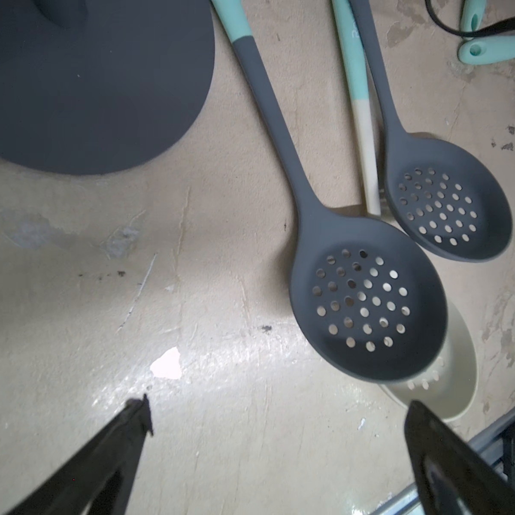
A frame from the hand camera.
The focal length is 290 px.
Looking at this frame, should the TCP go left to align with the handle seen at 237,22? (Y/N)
Y
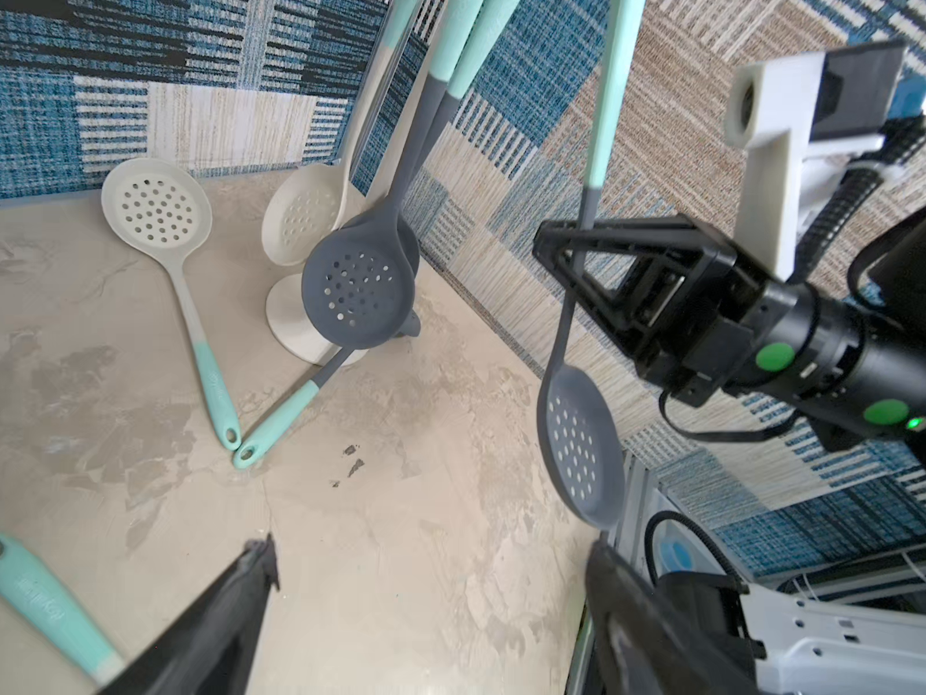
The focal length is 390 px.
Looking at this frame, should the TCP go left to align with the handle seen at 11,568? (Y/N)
Y
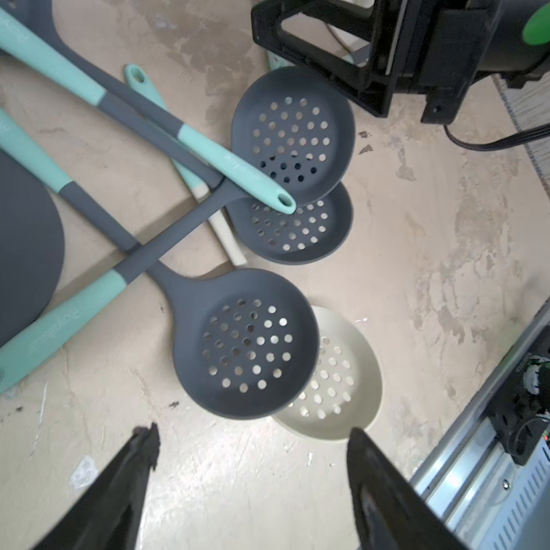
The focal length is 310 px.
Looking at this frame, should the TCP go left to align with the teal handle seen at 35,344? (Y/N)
Y
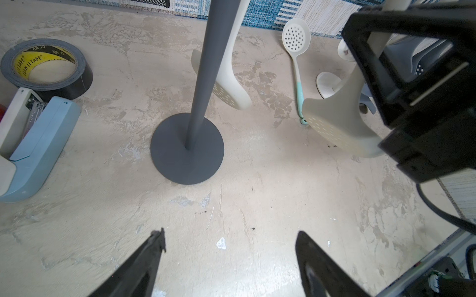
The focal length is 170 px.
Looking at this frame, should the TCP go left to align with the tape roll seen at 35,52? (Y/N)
Y
